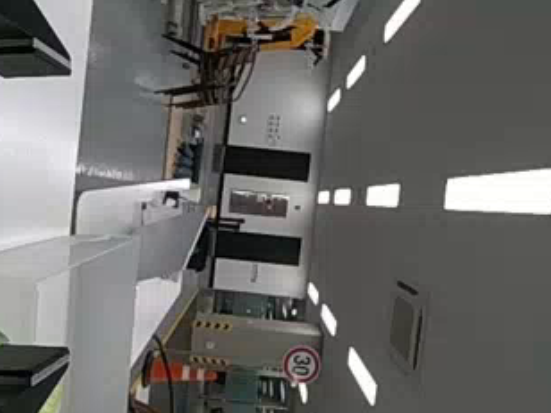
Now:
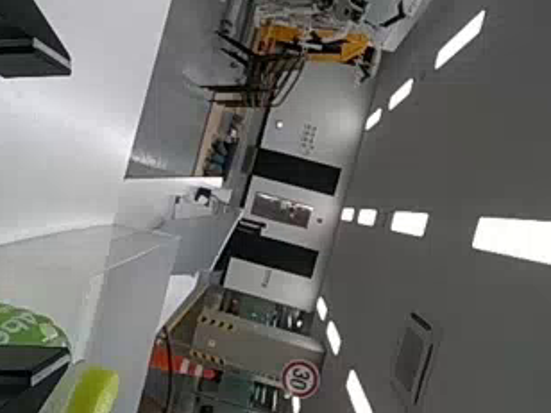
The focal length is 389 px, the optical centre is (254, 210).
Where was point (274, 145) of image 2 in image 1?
[241, 140]
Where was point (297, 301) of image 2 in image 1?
[289, 290]
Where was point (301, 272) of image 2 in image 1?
[288, 261]
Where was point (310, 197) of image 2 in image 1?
[284, 186]
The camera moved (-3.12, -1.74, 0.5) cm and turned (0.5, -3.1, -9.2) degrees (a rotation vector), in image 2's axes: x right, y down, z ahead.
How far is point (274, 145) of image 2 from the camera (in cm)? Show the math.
Same point in image 1: (241, 140)
Lens distortion: small
Without the rotation = (241, 140) rotated by (-0.5, 3.1, 9.2) degrees = (273, 144)
Disparity in x = 273 − 274 = -1 px, too small to triangulate
Depth ≈ 759.7 cm
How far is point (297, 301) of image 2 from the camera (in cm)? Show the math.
Same point in image 1: (289, 290)
Lens distortion: small
Without the rotation = (289, 290) rotated by (-0.5, 3.1, 9.2) degrees = (297, 300)
Disparity in y = 300 − 301 = -1 px, too small to triangulate
Depth ≈ 783.2 cm
